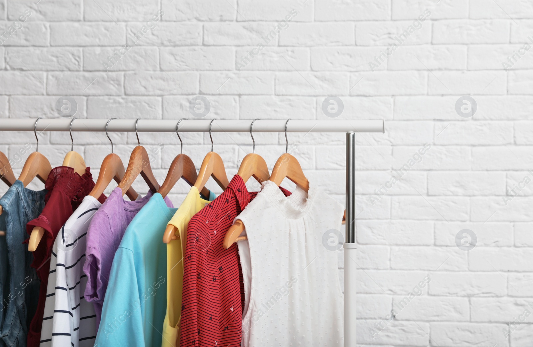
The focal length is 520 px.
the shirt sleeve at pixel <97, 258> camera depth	101 cm
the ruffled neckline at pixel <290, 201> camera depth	119 cm
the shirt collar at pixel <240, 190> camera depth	113 cm
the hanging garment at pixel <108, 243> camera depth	107 cm
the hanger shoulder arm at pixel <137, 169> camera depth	117 cm
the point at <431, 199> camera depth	157 cm
